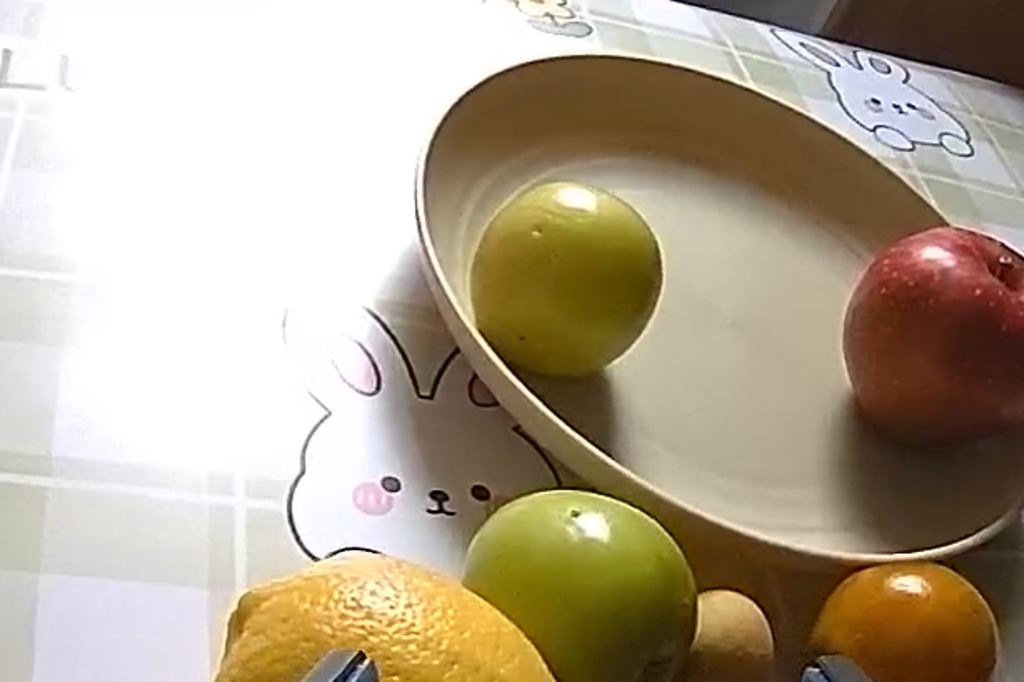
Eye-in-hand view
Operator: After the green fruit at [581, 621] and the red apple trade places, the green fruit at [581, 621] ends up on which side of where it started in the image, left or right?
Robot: right
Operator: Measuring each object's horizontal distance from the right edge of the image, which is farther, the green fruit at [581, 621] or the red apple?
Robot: the green fruit
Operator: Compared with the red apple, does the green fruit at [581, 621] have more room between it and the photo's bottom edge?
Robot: no
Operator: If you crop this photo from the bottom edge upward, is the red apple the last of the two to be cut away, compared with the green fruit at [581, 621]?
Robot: yes
